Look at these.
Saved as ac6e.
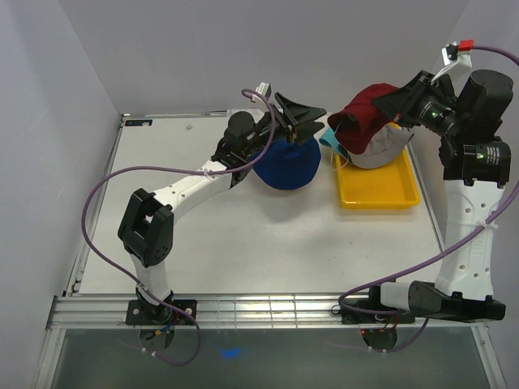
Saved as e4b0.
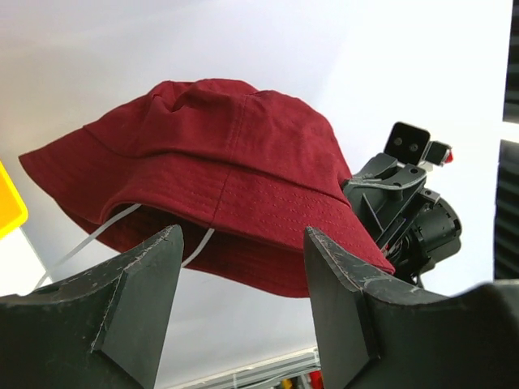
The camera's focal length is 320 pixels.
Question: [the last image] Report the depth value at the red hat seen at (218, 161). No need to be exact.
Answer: Looks like 8 inches.

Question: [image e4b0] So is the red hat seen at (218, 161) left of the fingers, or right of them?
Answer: From what I can see, left.

